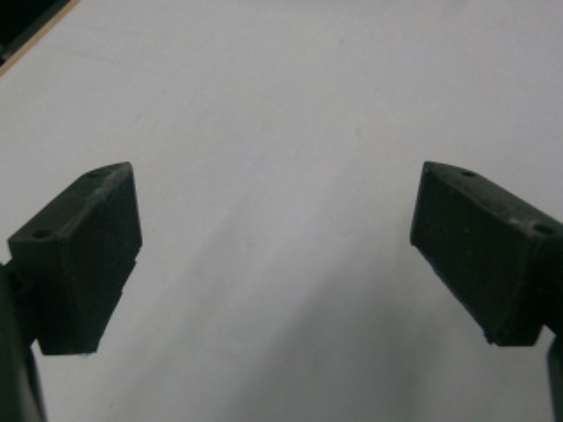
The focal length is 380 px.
Give the range difference of pixel x=372, y=72 relative to pixel x=463, y=331. Give it in centimetres.
Answer:
7.3 centimeters
Give the range difference of pixel x=530, y=141 relative to pixel x=505, y=231. Give it in centimetres.
Answer:
6.0 centimeters
Give the range difference of pixel x=549, y=78 relative to pixel x=393, y=252. Give it in centimetres.
Answer:
2.2 centimeters
camera to pixel x=498, y=166 distance pls
Give it in centimetres.
Answer:
13.6 centimeters
I want to know how far pixel x=393, y=252 is from pixel x=498, y=166. Give it in centimetres.
Answer:
4.8 centimeters
how far between pixel x=530, y=141 and pixel x=505, y=231
Give it in centimetres.
Answer:
7.9 centimeters
